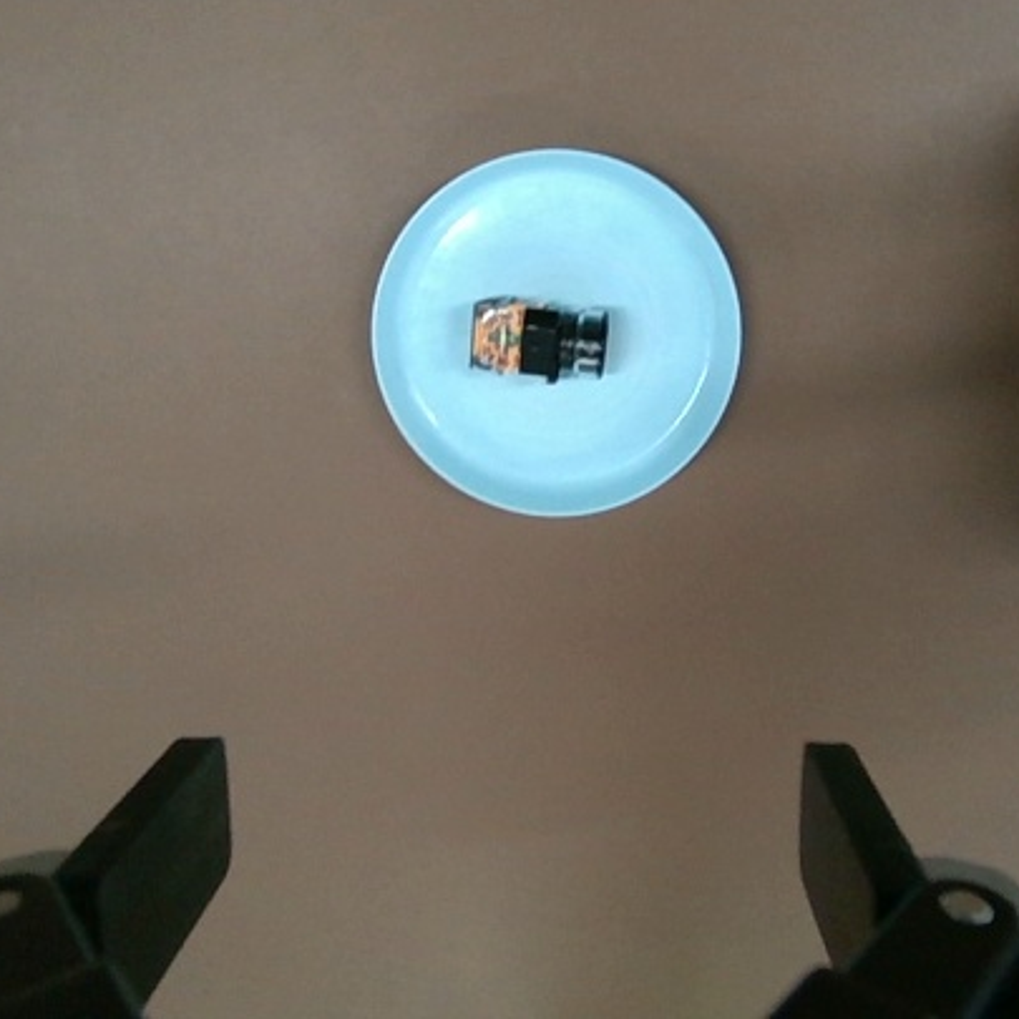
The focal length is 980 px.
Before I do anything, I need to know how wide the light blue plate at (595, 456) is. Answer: Just about 7.4 in.
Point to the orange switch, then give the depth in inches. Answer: (539, 340), 18.6 in
